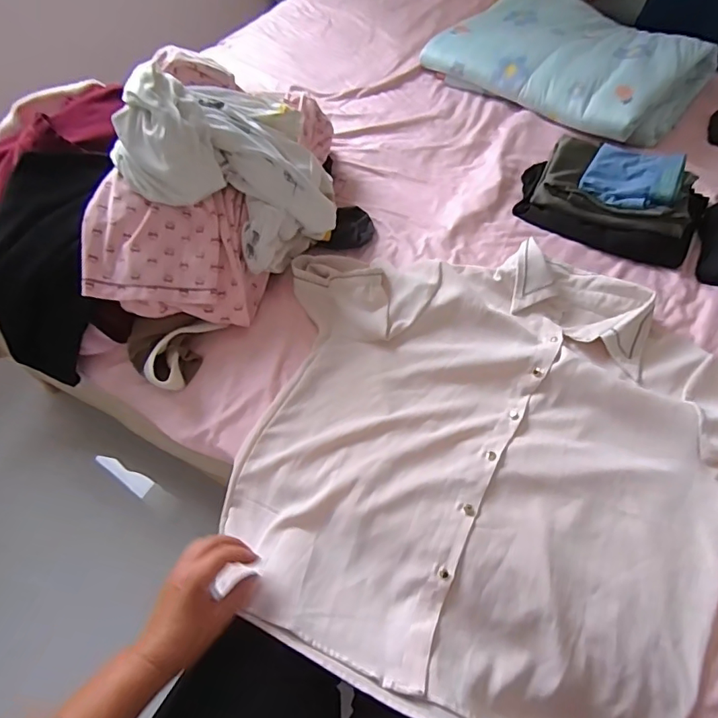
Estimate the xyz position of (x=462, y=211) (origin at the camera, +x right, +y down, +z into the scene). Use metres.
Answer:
(0.175, -0.251, 0.823)

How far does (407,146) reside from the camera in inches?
37.16

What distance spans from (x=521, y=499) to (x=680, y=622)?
0.622ft

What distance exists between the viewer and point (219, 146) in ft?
2.038

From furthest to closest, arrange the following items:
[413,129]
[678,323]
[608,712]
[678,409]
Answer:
[413,129]
[678,323]
[678,409]
[608,712]

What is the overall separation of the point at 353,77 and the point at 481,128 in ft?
1.134

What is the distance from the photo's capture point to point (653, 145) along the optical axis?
3.157 feet

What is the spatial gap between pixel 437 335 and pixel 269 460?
0.284 metres

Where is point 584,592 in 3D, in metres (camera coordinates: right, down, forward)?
(0.239, 0.248, 0.513)

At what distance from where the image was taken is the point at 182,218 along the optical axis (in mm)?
649

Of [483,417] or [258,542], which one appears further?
[483,417]

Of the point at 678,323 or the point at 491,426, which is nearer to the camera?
the point at 491,426

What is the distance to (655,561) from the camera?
0.525 meters

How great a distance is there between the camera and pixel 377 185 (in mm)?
894

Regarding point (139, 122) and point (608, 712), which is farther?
point (139, 122)

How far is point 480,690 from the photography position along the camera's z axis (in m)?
0.472

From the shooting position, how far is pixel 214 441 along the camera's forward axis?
0.635 m

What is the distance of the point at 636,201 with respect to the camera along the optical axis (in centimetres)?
77.6

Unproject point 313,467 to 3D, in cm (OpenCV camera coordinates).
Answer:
(-5.5, 13.2, 58.5)

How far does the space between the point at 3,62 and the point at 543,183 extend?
1.461m

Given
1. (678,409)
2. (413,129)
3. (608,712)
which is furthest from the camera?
(413,129)

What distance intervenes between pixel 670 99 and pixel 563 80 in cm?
22.7

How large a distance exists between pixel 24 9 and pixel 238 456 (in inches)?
58.20
